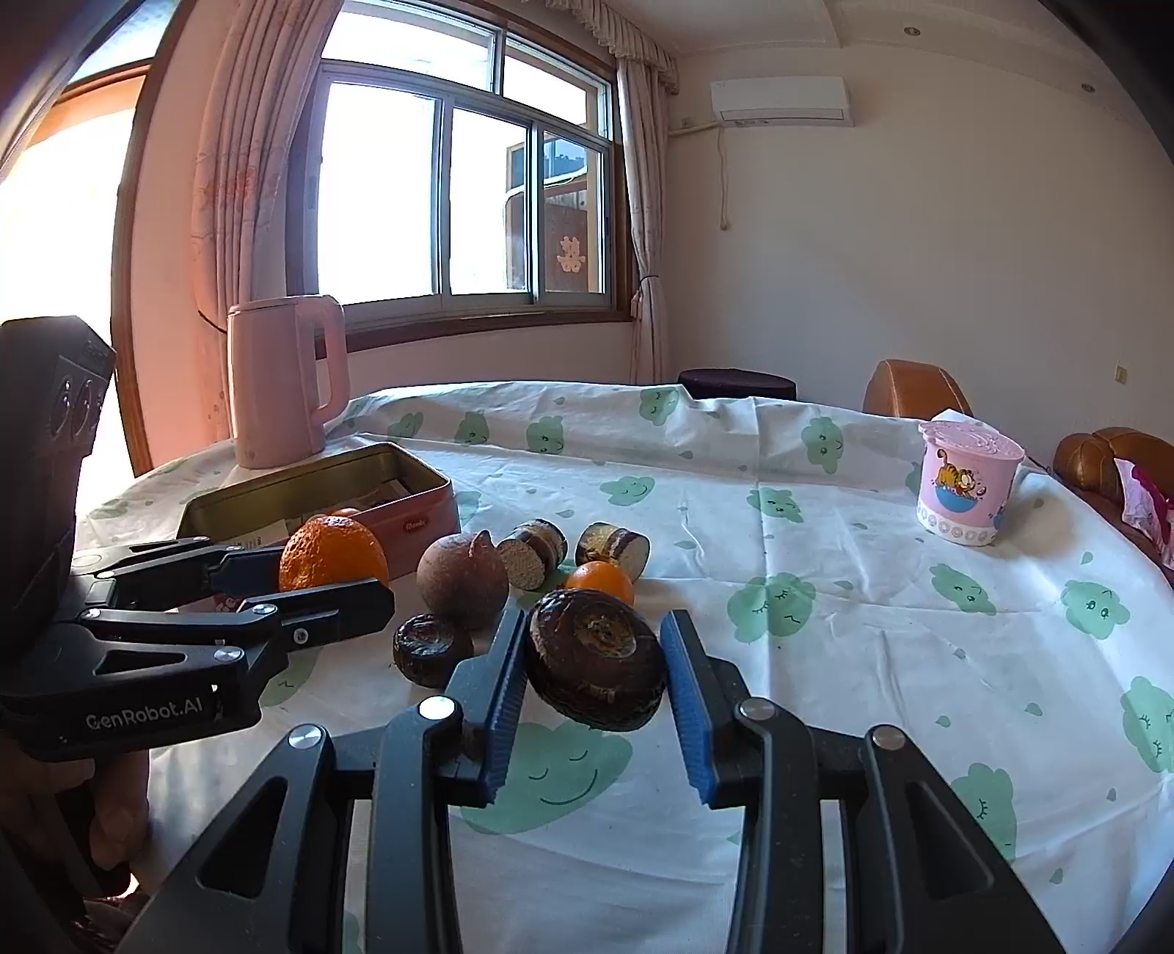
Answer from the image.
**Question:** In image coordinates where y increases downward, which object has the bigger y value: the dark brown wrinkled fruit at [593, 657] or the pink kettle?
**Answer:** The dark brown wrinkled fruit

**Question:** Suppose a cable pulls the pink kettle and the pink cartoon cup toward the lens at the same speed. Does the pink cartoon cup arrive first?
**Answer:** Yes

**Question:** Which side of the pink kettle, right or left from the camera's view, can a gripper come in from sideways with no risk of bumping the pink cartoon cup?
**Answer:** Left

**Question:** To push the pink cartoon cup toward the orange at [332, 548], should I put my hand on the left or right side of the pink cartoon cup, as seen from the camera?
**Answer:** Right

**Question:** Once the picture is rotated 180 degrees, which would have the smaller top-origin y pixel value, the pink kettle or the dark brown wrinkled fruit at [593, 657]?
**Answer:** The dark brown wrinkled fruit

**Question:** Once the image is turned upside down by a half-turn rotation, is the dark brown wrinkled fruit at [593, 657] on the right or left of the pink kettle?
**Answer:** Left

